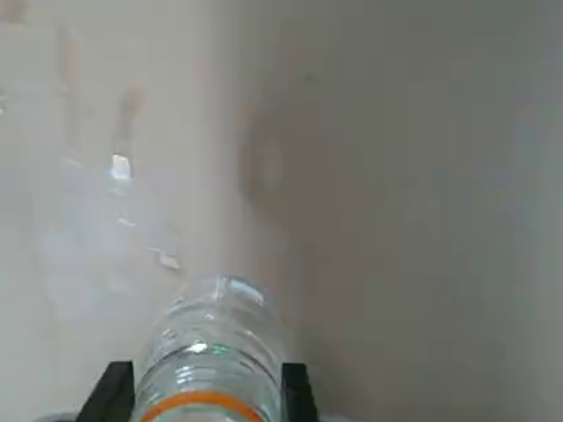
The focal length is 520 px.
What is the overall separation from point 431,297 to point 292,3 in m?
0.20

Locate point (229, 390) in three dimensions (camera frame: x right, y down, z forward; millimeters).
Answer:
(-14, 47, 136)

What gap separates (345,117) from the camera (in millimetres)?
313

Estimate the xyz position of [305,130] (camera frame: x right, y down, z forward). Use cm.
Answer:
(1.3, -4.8, 31.3)

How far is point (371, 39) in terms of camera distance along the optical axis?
0.30 meters

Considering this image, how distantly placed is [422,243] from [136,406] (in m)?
0.23

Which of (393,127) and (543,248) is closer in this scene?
(393,127)

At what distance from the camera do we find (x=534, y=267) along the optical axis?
339mm

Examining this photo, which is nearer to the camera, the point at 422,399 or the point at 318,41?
the point at 318,41

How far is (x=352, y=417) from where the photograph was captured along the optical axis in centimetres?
35.6

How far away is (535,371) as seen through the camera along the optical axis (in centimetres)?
35.5

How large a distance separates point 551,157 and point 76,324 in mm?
314

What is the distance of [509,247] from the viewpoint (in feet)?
1.10

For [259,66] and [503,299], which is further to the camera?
[503,299]

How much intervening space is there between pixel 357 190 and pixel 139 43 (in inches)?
6.11

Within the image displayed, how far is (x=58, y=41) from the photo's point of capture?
0.29 meters

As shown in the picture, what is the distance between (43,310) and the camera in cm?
32.9

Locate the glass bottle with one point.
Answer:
[214,357]
